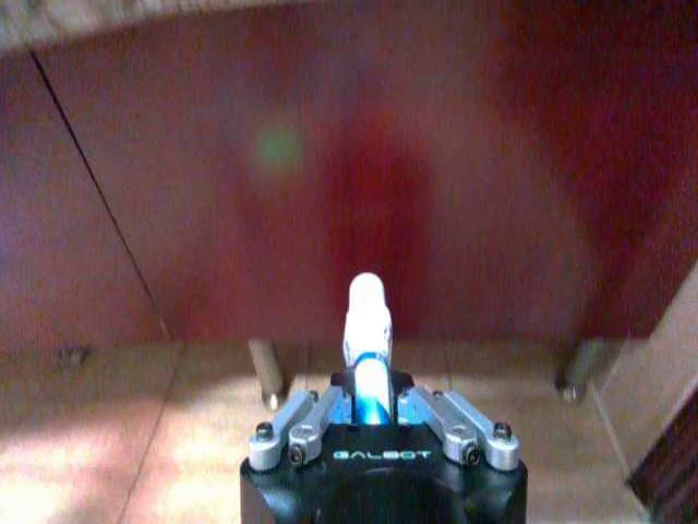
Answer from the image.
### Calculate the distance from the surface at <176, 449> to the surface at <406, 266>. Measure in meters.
It comes to 0.536 m.

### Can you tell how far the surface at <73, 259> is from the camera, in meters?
Depth: 0.492 m.

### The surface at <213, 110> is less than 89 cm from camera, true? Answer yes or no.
yes

